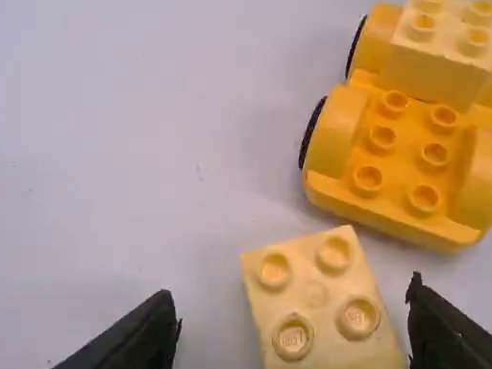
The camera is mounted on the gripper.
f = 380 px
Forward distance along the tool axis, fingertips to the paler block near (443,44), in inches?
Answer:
2.0 inches along the approach axis.
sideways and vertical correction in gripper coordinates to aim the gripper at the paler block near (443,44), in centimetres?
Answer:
The gripper should go 4.7 centimetres to the right and 5.7 centimetres up.
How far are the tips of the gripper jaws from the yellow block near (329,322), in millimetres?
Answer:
Roughly 11 millimetres.
